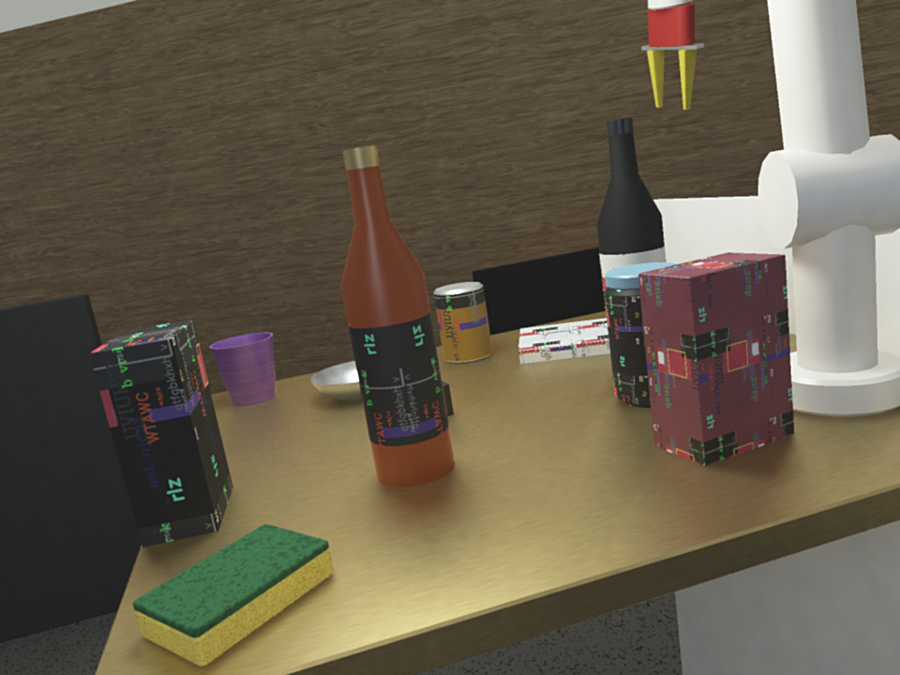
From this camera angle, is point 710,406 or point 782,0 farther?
point 782,0

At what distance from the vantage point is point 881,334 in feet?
2.564

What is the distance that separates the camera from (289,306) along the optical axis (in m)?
4.389

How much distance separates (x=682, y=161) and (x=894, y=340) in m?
3.235

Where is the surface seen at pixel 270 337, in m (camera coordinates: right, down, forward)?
(-0.254, -0.001, 0.989)

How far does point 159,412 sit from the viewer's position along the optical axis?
576mm

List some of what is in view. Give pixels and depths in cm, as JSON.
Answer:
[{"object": "bottle", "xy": [393, 338], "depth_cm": 60.4}, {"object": "cup", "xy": [247, 367], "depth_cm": 96.7}]

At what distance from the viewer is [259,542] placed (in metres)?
0.515

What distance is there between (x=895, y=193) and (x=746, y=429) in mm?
240

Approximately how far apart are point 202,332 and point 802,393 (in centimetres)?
435.4

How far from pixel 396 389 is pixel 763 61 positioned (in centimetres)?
369.4

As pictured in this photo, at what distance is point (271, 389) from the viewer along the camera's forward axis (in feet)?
3.283

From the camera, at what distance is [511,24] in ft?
12.322

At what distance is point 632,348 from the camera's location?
72.1 cm

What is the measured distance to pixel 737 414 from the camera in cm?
58.6

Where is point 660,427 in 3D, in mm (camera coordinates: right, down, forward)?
(188, 80, 623)

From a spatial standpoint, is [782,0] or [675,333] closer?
[675,333]
